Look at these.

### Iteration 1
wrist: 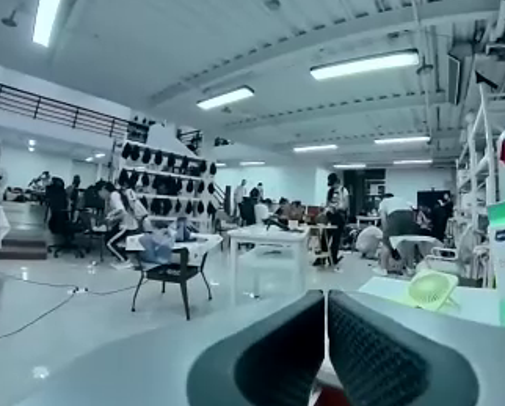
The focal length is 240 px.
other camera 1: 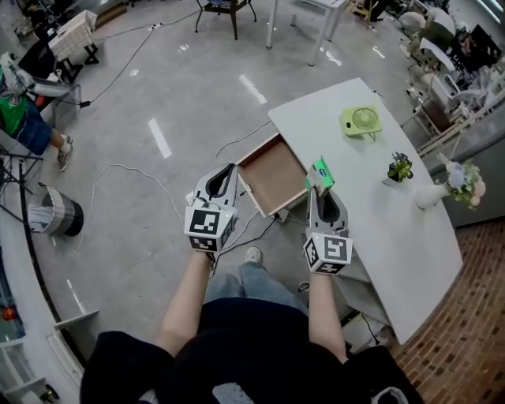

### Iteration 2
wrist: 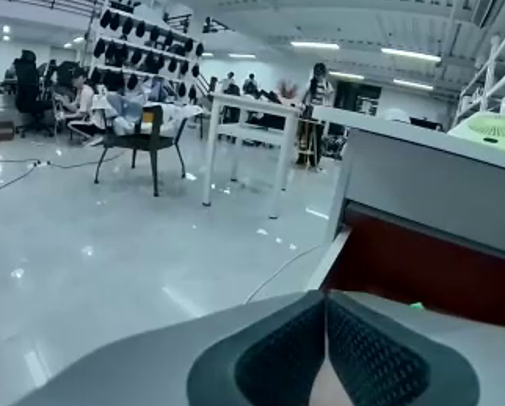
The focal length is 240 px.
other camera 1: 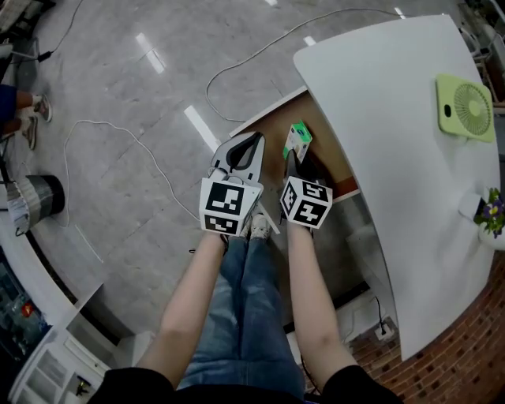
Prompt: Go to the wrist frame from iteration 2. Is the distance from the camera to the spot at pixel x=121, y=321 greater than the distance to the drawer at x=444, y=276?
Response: yep

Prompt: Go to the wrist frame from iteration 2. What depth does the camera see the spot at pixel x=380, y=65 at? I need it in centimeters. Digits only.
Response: 331

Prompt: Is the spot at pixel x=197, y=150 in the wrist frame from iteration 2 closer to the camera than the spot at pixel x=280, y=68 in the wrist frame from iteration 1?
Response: nope

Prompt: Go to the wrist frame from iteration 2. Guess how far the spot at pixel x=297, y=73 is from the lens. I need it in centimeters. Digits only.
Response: 393

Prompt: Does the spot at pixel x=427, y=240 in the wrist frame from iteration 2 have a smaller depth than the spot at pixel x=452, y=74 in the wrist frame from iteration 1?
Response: yep

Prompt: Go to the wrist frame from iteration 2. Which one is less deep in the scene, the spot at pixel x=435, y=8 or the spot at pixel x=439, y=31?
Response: spot at pixel x=435, y=8

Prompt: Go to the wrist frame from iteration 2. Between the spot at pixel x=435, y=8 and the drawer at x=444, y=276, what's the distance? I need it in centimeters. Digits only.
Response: 394

